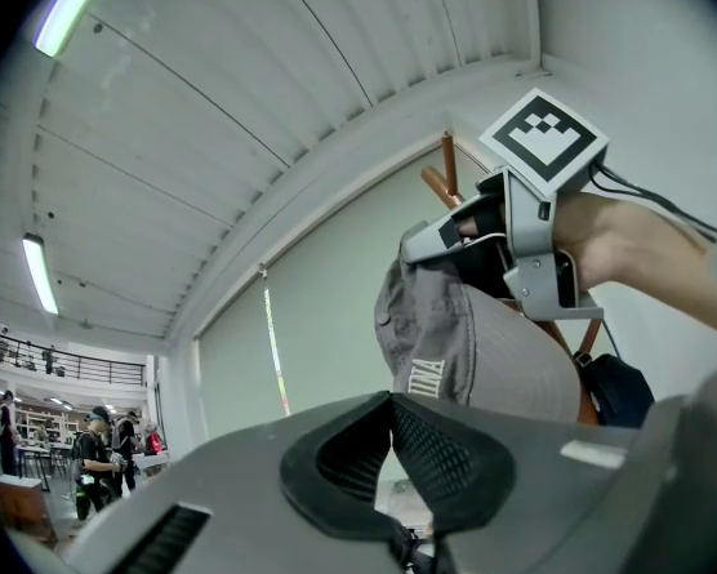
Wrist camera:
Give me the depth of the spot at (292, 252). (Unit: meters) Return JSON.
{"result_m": 1.479}

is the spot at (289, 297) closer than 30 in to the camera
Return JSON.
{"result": false}

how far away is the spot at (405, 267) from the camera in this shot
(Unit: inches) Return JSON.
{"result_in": 7.7}

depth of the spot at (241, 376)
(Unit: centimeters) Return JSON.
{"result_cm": 143.1}

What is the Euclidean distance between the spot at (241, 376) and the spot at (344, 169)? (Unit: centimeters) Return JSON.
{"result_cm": 175.0}

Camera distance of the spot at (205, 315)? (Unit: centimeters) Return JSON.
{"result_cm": 189.3}

